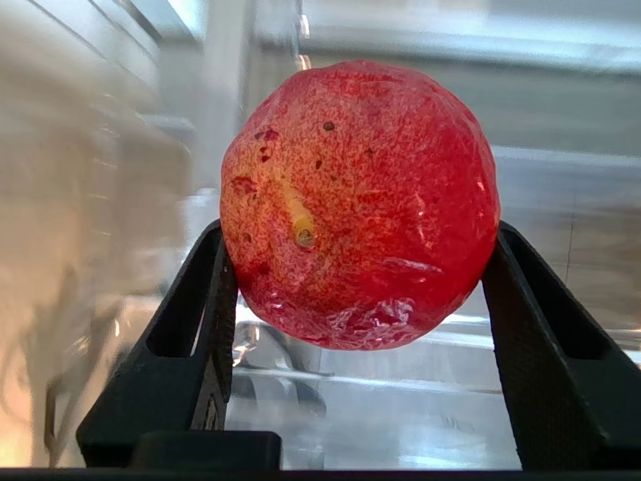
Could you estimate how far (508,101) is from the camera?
0.33 metres

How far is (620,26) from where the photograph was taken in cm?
28.0

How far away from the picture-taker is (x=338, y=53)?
1.105ft

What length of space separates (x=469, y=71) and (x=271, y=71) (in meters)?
0.15

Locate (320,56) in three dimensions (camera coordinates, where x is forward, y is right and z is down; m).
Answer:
(0.342, 0.000, -0.145)

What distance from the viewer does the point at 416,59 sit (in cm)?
33.6

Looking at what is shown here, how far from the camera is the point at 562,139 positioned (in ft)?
1.08

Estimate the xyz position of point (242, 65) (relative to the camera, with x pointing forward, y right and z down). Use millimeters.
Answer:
(338, -61, -137)

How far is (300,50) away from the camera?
1.107ft

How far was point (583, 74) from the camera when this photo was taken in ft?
1.08

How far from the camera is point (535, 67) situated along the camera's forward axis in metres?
0.33

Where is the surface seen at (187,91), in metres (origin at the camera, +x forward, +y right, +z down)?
(0.338, -0.103, -0.116)

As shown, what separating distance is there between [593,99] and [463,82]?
0.10 meters

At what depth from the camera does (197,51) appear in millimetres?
337
